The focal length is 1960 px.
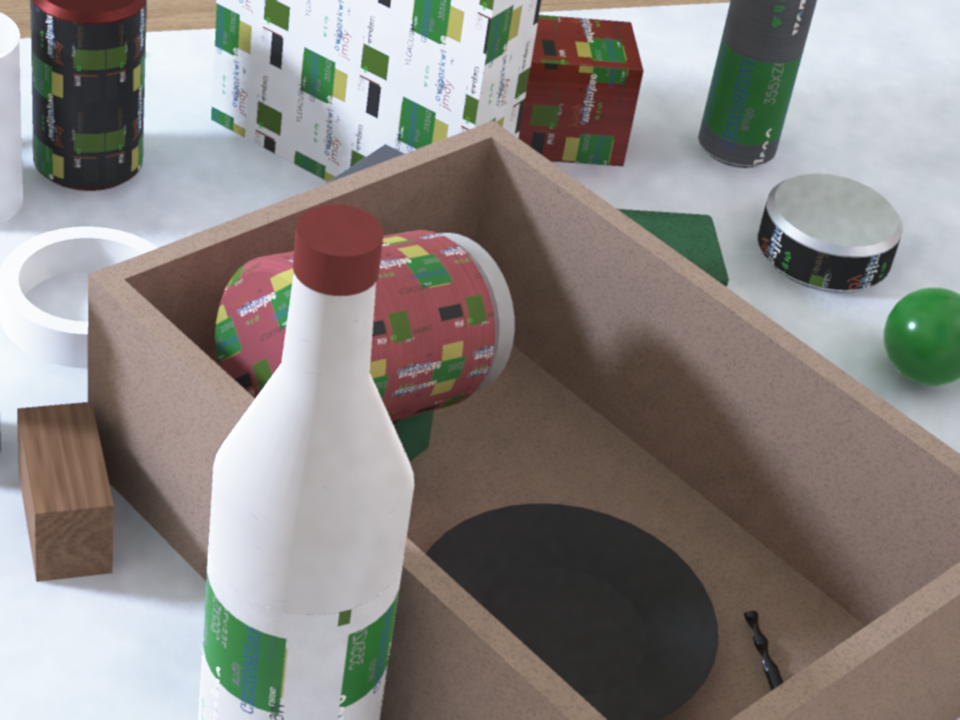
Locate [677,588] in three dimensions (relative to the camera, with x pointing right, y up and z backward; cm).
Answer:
(9.7, -11.2, -96.0)

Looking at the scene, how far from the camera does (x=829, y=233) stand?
1.184m

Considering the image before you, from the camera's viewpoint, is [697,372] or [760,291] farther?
[760,291]

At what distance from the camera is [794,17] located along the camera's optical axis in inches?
47.99

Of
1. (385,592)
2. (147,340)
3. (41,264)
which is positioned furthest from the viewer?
(41,264)

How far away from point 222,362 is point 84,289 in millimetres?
209

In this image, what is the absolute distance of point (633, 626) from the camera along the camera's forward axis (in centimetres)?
95.0

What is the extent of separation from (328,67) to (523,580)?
368 mm

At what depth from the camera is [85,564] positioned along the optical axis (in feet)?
3.061

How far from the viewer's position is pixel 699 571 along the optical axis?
0.991 meters

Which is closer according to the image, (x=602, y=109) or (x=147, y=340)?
(x=147, y=340)

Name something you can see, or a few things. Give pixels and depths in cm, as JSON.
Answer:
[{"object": "plate", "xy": [590, 602], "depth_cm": 95.9}, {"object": "block", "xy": [65, 491], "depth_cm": 91.6}]

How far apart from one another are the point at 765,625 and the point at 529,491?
14.1 centimetres

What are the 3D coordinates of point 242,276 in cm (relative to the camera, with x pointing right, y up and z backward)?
(-11.0, 3.9, -90.7)

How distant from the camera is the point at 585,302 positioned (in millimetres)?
1051

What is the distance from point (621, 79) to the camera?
1232 millimetres

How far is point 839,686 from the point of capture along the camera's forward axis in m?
0.792

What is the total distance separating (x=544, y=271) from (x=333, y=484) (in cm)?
38.3
